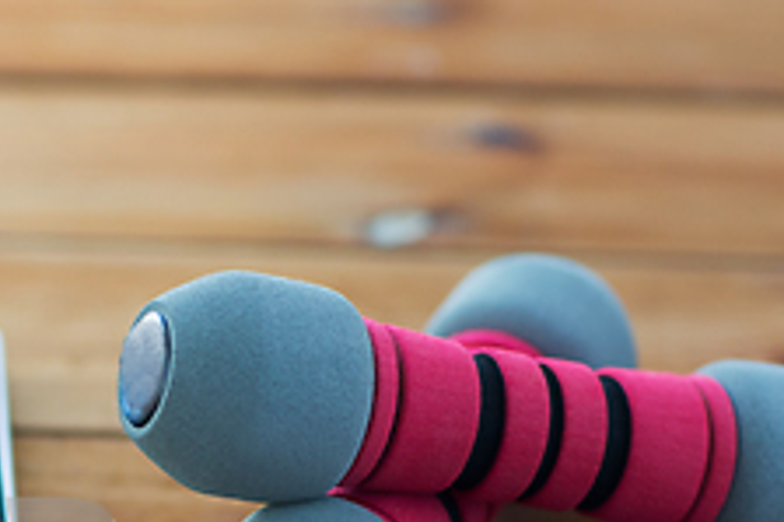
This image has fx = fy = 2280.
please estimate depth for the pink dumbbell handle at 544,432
55.9 centimeters
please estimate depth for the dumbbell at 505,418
55.4 centimeters
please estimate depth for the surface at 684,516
58.6 centimeters
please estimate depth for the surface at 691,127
77.3 centimeters
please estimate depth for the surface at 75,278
71.7 centimeters
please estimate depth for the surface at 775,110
78.0 centimeters
